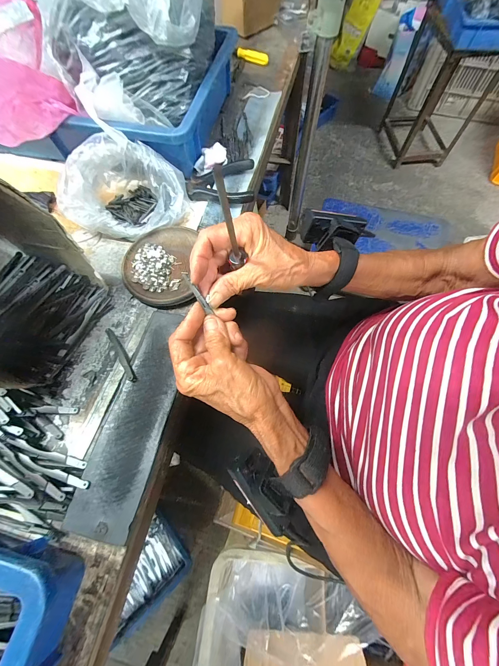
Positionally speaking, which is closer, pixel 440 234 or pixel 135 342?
pixel 135 342

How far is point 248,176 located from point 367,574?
46.8 centimetres

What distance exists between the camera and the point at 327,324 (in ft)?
1.33

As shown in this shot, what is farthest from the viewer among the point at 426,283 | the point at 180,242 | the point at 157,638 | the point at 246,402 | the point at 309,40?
the point at 157,638

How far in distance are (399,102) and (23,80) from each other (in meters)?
1.95

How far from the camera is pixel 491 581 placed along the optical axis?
0.16m

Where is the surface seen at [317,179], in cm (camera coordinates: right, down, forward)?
(33.9, -75.7, 131.7)

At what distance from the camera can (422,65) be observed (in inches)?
53.44

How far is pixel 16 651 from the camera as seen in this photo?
151 mm

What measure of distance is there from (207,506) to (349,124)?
1953mm

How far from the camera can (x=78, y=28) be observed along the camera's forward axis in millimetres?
325

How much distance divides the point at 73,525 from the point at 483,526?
306 millimetres

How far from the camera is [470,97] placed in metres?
1.36

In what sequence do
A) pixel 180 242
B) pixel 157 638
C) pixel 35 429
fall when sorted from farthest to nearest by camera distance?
pixel 157 638 > pixel 180 242 > pixel 35 429

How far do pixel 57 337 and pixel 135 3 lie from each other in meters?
0.38

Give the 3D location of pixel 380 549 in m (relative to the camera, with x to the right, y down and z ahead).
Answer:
(0.102, 0.169, 0.208)

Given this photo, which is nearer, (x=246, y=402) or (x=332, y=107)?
(x=246, y=402)

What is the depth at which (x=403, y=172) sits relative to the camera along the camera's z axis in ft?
4.23

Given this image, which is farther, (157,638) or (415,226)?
(415,226)

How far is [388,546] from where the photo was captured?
21.3 centimetres

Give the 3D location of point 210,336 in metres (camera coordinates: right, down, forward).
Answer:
(-0.035, 0.004, 0.238)

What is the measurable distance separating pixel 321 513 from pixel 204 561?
2.323 ft

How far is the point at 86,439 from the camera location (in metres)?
0.26
